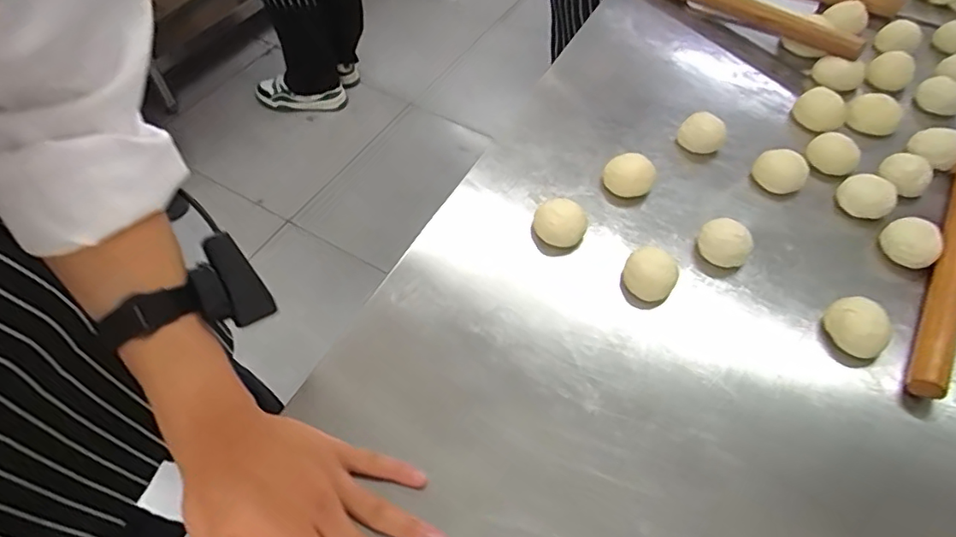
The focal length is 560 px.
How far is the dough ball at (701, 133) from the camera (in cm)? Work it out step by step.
Endpoints: (676, 133), (726, 133)
Real size ≈ 5.7 cm
Apparent size = 726 − 676 = 50 px
Depth = focal length × real size / apparent size = 560 × 5.7 / 50 = 63.8 cm
